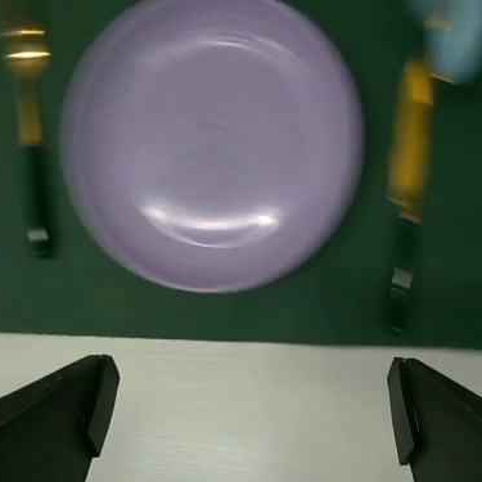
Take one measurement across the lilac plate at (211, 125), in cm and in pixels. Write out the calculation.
Real size ≈ 21.6 cm
Opposite edges: (63, 145), (360, 145)
Size in pixels = 360 − 63 = 297 px
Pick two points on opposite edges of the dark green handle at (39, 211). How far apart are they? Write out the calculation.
Real size ≈ 8.2 cm
Opposite edges: (36, 146), (42, 256)
Size in pixels = √((42 − 36)² + (256 − 146)²) = 110 px
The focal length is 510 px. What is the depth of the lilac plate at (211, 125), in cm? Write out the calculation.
Distance = focal length × real size / size in pixels = 510 × 21.6 / 297 = 37.1 cm
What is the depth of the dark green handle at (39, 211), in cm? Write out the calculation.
Distance = focal length × real size / size in pixels = 510 × 8.2 / 110 = 38.0 cm
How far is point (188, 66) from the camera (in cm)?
35.1
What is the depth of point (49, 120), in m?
0.37
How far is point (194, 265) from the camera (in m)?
0.36
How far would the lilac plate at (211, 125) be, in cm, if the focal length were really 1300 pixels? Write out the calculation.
Distance = focal length × real size / size in pixels = 1300 × 21.6 / 297 = 94.5 cm
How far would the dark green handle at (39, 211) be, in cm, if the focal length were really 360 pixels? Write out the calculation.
Distance = focal length × real size / size in pixels = 360 × 8.2 / 110 = 26.8 cm
